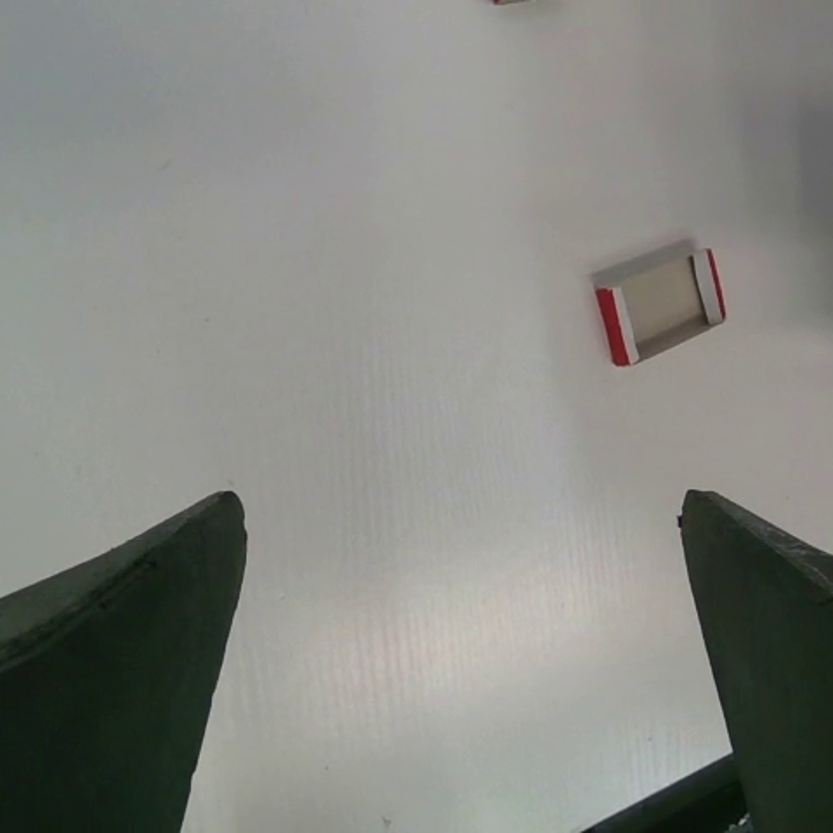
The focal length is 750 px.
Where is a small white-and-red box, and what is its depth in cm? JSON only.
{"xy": [658, 294], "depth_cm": 36.0}
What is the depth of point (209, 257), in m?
0.261
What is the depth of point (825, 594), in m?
0.092
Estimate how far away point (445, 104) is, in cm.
30.0
